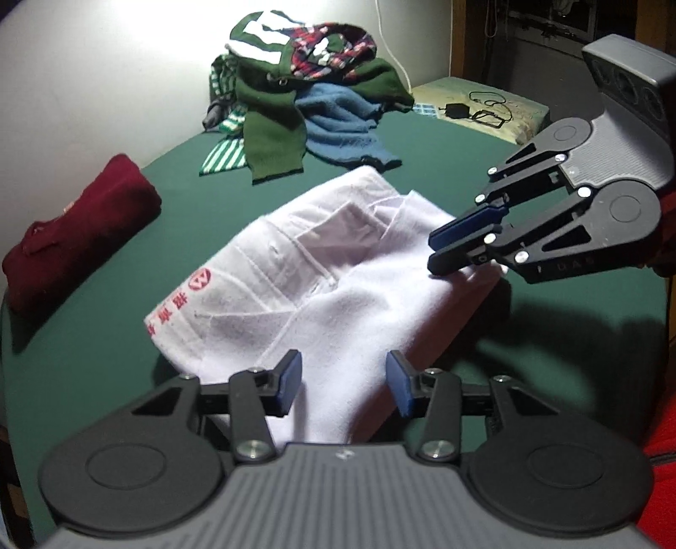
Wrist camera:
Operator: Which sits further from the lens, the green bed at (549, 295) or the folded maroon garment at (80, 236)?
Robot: the folded maroon garment
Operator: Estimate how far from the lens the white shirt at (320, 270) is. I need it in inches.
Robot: about 8.7 inches
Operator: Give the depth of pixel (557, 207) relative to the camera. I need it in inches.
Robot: about 5.4 inches
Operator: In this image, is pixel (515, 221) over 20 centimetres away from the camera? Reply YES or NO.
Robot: YES
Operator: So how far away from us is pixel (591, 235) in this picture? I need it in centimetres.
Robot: about 11.1 centimetres
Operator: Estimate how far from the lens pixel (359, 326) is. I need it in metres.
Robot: about 0.191 metres
